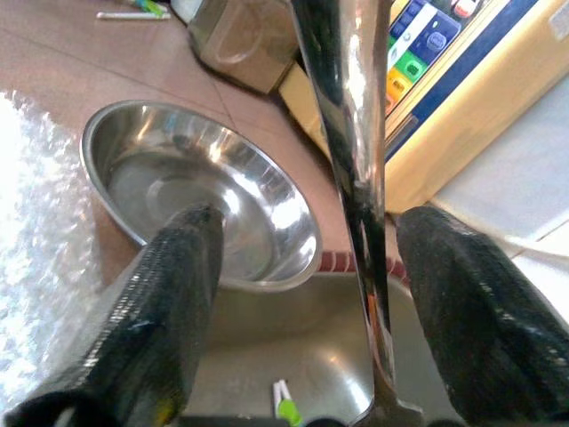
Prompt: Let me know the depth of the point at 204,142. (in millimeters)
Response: approx. 280mm

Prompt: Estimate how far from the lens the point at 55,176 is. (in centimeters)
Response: approx. 15.4cm

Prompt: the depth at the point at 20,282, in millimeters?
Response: approx. 117mm

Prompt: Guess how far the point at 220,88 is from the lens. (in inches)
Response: approx. 16.5in

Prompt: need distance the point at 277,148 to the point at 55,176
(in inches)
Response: approx. 10.4in

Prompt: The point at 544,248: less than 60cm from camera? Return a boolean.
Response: true

